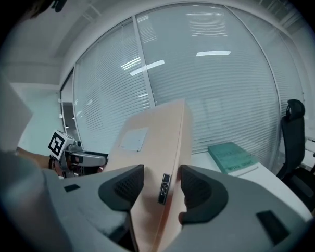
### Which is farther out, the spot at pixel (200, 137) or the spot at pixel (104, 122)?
spot at pixel (104, 122)

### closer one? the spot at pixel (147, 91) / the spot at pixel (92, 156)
spot at pixel (92, 156)

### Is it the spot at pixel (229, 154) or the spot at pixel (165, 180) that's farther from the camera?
spot at pixel (229, 154)

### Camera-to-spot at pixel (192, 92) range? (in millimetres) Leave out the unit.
430

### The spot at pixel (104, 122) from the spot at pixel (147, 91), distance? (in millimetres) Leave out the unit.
504

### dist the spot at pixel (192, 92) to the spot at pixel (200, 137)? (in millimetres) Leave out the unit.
278

